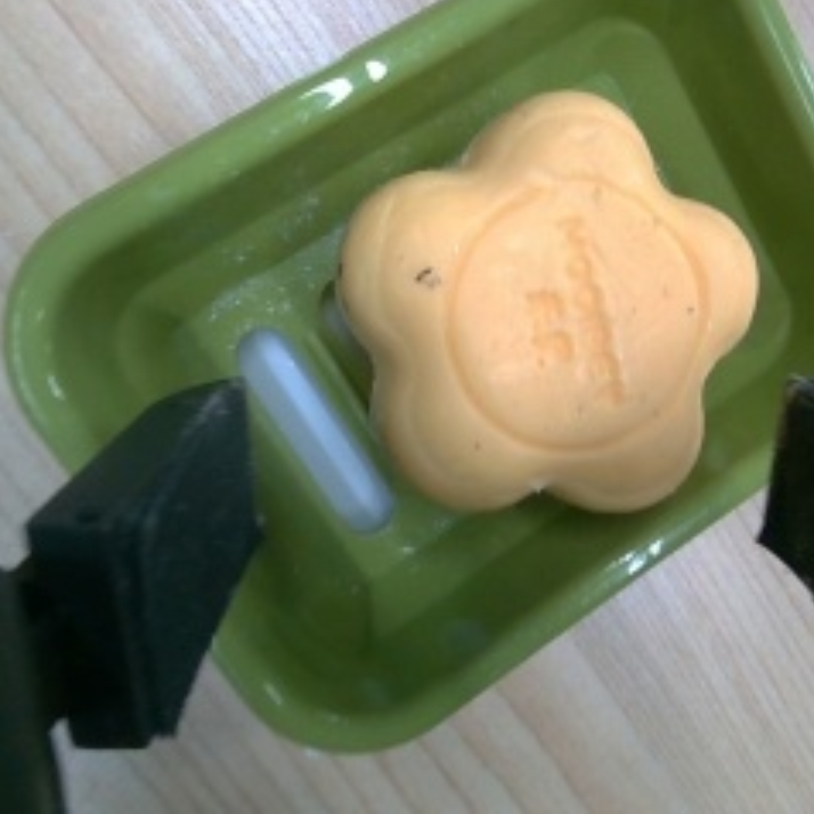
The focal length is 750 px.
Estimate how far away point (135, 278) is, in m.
0.11
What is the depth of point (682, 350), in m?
0.11
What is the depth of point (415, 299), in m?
0.10
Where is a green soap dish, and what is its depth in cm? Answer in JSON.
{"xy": [384, 617], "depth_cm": 13.6}
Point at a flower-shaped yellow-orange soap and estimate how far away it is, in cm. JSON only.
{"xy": [548, 285], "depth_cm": 10.5}
